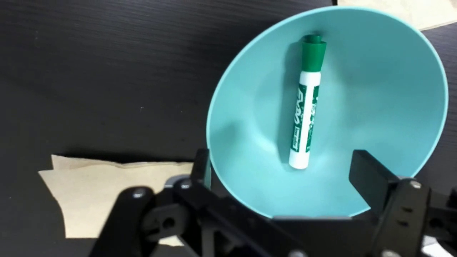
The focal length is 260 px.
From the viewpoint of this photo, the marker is nineteen centimetres away.
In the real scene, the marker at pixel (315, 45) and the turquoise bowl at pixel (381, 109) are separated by nine centimetres, point to point.
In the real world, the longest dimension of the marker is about twelve centimetres.
